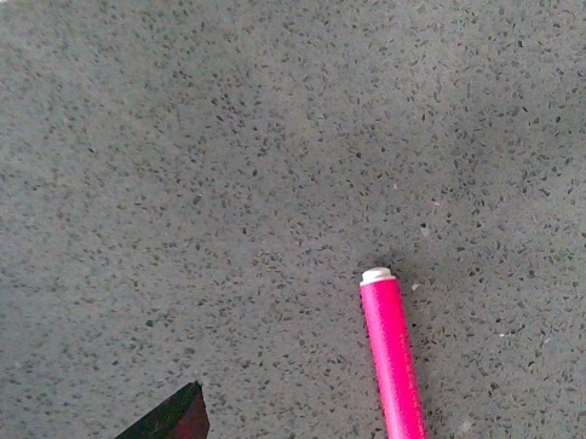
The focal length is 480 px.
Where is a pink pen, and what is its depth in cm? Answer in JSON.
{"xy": [381, 298], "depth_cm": 19.5}
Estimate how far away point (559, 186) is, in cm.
19.6
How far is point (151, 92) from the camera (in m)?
0.232
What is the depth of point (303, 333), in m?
0.212
